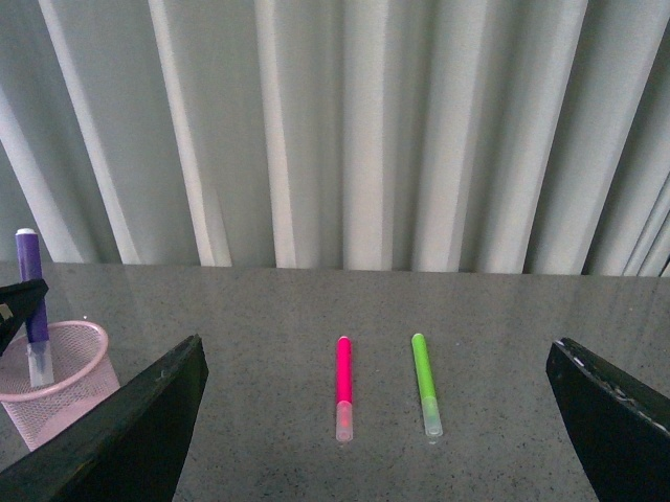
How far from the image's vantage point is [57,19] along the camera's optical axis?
0.48 metres

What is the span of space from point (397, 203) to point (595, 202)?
0.27m

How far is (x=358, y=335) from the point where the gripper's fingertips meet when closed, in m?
0.42

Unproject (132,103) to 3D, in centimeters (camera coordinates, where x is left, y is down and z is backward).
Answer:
(27.6, -20.8, -56.1)

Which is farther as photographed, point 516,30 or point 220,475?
point 516,30

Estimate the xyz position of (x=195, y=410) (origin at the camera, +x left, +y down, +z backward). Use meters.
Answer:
(0.032, 0.035, -0.095)

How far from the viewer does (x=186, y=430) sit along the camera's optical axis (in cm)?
9.1

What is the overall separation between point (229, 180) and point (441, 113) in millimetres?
310

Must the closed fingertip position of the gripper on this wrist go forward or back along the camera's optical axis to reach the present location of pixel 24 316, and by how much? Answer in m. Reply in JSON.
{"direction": "forward", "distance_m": 0.206}

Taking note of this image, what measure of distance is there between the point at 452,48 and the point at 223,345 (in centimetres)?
44.9

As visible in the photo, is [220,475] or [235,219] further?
[235,219]

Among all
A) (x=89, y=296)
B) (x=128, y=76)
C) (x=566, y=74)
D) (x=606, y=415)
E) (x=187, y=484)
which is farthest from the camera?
(x=89, y=296)

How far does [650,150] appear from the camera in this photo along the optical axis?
1.750ft

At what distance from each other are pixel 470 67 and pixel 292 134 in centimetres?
23.4

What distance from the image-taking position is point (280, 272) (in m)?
0.65

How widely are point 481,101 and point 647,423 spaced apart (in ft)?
1.69

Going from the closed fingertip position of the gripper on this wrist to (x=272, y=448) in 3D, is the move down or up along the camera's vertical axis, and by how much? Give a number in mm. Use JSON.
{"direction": "down", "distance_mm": 152}

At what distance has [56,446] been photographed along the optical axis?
0.214ft

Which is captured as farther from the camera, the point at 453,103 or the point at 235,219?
the point at 235,219

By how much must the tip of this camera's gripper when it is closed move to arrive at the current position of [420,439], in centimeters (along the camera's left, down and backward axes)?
(-7.0, 14.6, -28.0)

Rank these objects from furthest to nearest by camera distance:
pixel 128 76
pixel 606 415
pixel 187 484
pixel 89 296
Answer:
pixel 89 296
pixel 128 76
pixel 187 484
pixel 606 415

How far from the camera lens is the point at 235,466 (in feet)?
1.18

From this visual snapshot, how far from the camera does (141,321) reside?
0.54m

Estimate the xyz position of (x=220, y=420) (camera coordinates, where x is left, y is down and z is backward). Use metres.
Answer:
(0.112, 0.160, -0.402)

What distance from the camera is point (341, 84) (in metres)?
0.55

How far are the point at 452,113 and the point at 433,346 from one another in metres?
0.29

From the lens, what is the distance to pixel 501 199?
593 mm
